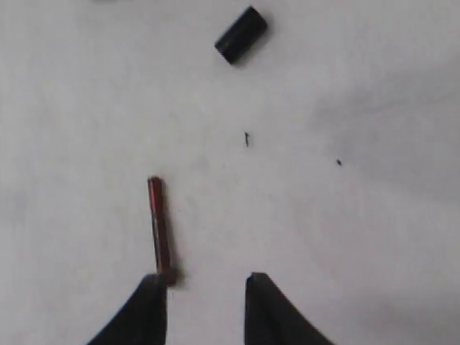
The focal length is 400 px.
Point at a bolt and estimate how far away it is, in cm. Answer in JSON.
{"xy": [159, 224], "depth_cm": 26.0}
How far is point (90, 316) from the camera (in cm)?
28.0
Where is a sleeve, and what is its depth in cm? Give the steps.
Location: (240, 34)
Edges: (231, 26), (252, 45)
Span in pixels = sqrt((252 - 231)**2 + (45 - 26)**2) = 28 px
True span ~ 1.7 cm
Distance = focal length * true span / span in pixels = 400 * 1.7 / 28 = 24.3 cm
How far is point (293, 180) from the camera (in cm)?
23.1
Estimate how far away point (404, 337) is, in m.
0.200
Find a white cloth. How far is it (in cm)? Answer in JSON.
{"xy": [37, 122], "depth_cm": 31.8}
